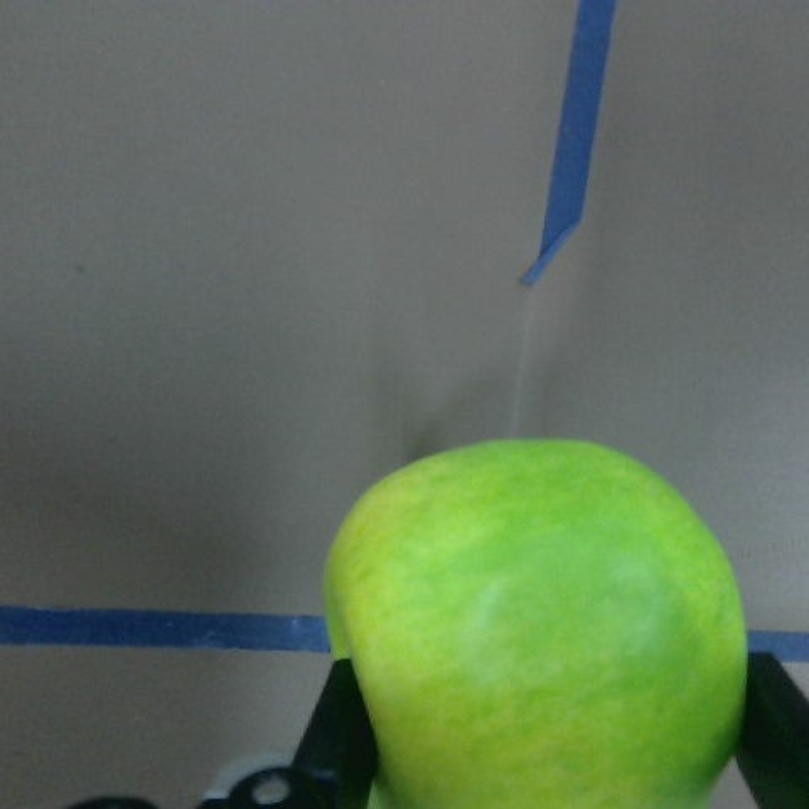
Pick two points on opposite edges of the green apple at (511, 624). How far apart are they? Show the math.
Real span: about 9.0 cm
Endpoints: (329, 624), (744, 624)
Apparent span = 744 - 329 = 415 px
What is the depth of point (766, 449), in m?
0.230
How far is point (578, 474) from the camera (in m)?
0.172
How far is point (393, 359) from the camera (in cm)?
20.3
